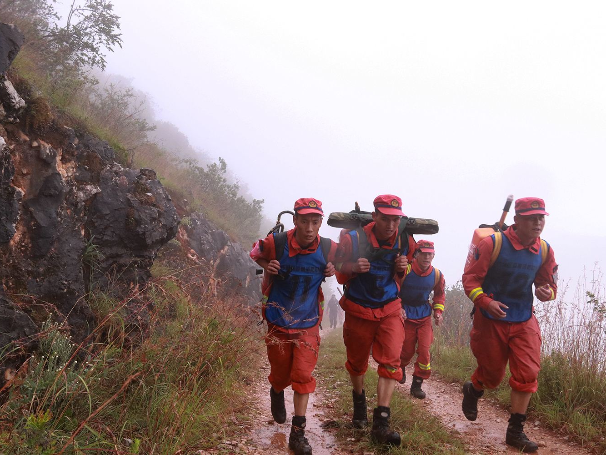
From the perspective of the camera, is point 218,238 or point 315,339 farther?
point 218,238

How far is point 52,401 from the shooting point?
7.49 feet

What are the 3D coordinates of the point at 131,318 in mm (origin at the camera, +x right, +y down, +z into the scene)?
(-1900, 1011, 4266)

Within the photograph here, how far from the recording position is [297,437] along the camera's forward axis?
3.47m

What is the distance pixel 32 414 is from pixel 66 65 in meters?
7.68

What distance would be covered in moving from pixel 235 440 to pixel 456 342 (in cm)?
705

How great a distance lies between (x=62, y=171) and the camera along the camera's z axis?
453cm

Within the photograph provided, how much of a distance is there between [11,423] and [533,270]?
4577 mm

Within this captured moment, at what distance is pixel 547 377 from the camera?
4843 millimetres

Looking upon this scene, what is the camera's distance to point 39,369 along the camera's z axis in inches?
104

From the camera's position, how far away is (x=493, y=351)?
14.0ft

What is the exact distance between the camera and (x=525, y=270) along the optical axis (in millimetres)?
4137

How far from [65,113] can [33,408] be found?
401cm

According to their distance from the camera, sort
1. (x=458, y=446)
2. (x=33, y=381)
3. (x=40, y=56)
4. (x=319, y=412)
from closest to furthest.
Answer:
(x=33, y=381) → (x=458, y=446) → (x=319, y=412) → (x=40, y=56)

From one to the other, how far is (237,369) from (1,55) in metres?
4.42

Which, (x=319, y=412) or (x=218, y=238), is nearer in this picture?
(x=319, y=412)

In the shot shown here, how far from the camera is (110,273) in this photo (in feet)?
16.8

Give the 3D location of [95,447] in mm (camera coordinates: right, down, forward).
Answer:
(-1189, 1261, 2201)

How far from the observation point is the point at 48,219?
13.1ft

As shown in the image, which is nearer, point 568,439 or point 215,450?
point 215,450

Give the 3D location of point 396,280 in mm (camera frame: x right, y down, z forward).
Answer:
(1039, 594, 4304)

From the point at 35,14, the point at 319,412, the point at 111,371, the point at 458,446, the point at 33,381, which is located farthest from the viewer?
the point at 35,14

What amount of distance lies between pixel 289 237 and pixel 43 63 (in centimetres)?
630
